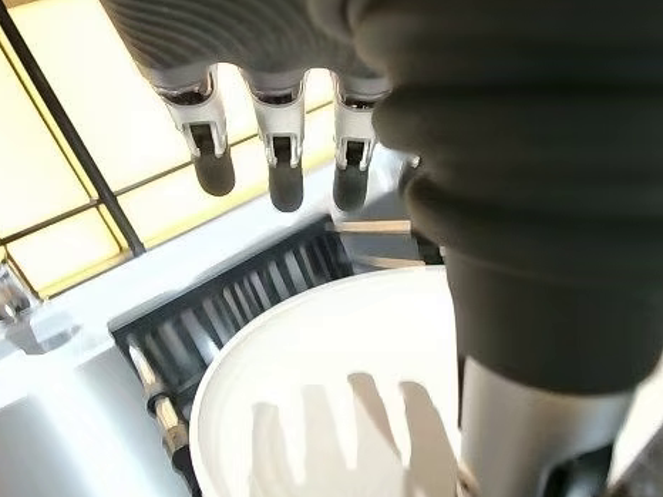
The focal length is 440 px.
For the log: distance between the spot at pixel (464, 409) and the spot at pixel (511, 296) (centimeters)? 2.7 centimeters
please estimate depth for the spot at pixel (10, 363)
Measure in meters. 0.361 meters
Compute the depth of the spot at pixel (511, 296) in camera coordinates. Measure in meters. 0.060 meters
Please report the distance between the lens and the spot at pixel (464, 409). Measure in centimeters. 7.7 centimeters
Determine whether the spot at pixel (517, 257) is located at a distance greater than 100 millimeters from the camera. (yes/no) No
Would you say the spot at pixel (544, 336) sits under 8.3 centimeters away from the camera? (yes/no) Yes
